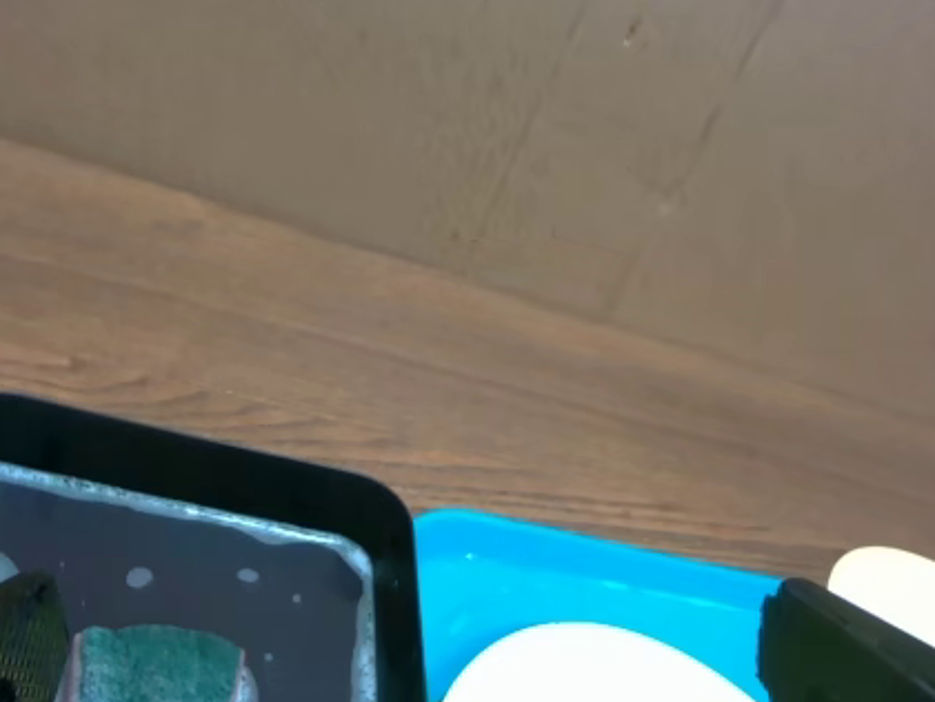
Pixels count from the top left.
**Does the black tray at (16, 429) lie left or right of the jaws? Reply in plain English.**
The side of the gripper that the black tray at (16, 429) is on is the left.

**If I'm looking through this camera, how far away is the black tray at (16, 429)? I need it in mm. Reply in plain English.**
The distance between the lens and the black tray at (16, 429) is 277 mm.

